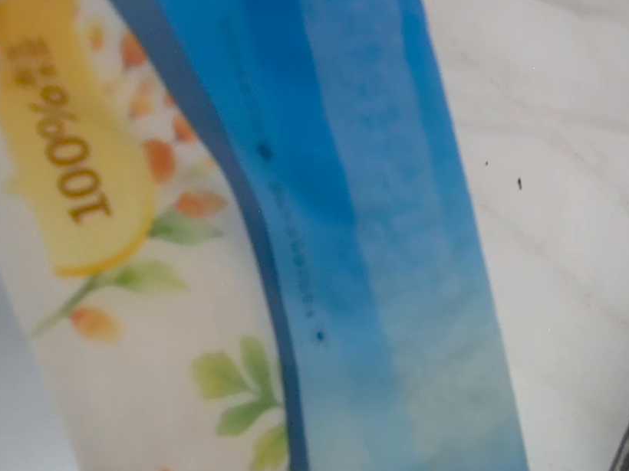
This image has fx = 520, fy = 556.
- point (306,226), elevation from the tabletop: 9 cm
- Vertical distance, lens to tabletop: 16 cm
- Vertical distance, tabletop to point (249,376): 9 cm
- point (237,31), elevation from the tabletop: 9 cm
